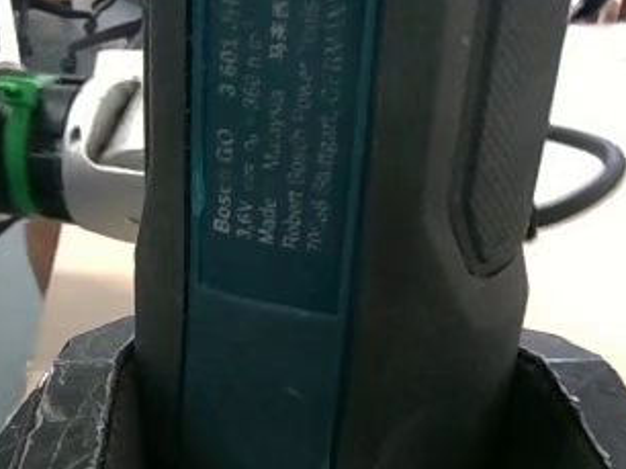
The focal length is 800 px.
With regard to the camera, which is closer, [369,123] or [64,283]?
[369,123]

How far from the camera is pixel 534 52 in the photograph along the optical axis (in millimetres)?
63

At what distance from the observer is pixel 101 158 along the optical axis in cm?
26.9

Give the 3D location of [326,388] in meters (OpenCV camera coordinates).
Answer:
(0.001, 0.013, 0.067)

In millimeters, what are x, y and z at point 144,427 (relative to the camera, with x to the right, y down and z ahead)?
(-17, 19, 78)

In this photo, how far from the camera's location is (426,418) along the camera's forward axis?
0.071m

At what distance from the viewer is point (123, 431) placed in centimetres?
7.2

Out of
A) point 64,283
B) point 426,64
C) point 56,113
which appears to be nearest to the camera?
point 426,64

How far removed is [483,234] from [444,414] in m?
0.017

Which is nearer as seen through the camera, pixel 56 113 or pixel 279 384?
pixel 279 384

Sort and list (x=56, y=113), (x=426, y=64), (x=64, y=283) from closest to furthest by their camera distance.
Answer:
(x=426, y=64) < (x=56, y=113) < (x=64, y=283)

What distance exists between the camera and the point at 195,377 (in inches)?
2.77

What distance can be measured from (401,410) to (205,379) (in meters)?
0.017

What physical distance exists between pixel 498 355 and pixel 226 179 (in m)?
0.030

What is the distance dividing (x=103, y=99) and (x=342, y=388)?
0.231 metres

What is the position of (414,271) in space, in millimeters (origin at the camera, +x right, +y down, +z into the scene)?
(8, 3, 64)

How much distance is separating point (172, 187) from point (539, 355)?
0.039m

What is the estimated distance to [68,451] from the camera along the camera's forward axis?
63 mm

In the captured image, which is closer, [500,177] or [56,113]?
[500,177]

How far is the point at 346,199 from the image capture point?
62 mm

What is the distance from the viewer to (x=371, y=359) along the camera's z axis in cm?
6.6

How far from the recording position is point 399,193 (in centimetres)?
6.2

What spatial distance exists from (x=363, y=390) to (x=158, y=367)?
0.019 meters
